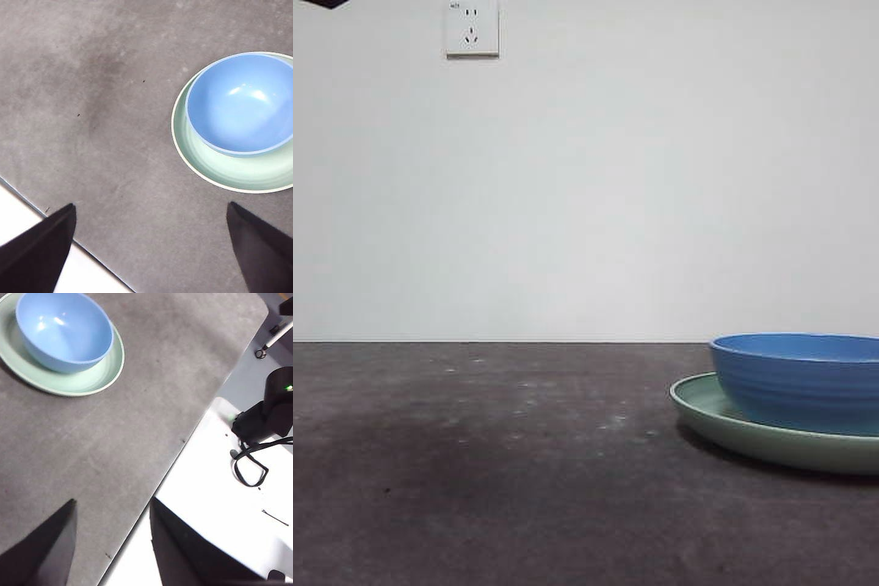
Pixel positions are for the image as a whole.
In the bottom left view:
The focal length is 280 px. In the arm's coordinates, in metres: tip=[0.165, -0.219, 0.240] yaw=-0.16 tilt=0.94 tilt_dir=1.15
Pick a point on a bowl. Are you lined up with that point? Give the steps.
Bowl: at (64, 329)
Spot straight below the gripper: (48, 565)
Error right in the image ≈ -0.018 m, ignoring height (the point only appears right of the landing spot because of the viewpoint)
Error up in the image ≈ 0.340 m
Image right, in the arm's axes = (cos(yaw), sin(yaw)) = (cos(-0.16), sin(-0.16)) = (0.987, -0.159)
Image up, in the arm's axes = (-sin(yaw), cos(yaw)) = (0.159, 0.987)
Move = error right × image right + error up × image up = -0.018 × (0.987, -0.159) + 0.340 × (0.159, 0.987) = (0.036, 0.338) m
Target = tip + move = (0.165, -0.219) + (0.036, 0.338) = (0.201, 0.119) m
Length of the move = √(0.036² + 0.338²) = 0.340 m
Lined up (within 0.02 m)? 0.340 ≥ 0.02, so no
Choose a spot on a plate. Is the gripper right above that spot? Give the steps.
Plate: at (97, 378)
Spot straight below the gripper: (48, 565)
Error right in the image ≈ 0.043 m
Error up in the image ≈ 0.267 m
Image right, in the arm's axes = (cos(yaw), sin(yaw)) = (cos(-0.16), sin(-0.16)) = (0.987, -0.159)
Image up, in the arm's axes = (-sin(yaw), cos(yaw)) = (0.159, 0.987)
Move = error right × image right + error up × image up = 0.043 × (0.987, -0.159) + 0.267 × (0.159, 0.987) = (0.085, 0.257) m
Target = tip + move = (0.165, -0.219) + (0.085, 0.257) = (0.250, 0.038) m
Length of the move = √(0.085² + 0.257²) = 0.271 m
Lined up (within 0.02 m)? 0.271 ≥ 0.02, so no
